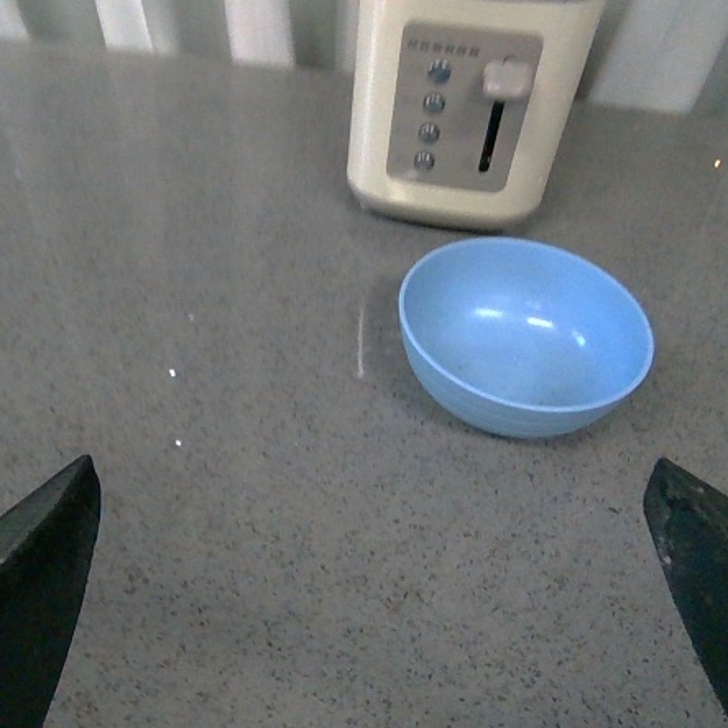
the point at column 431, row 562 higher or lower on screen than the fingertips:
lower
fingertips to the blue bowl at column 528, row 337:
331 mm
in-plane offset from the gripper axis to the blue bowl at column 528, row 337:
right by 130 mm; down by 130 mm
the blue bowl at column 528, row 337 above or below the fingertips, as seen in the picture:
above
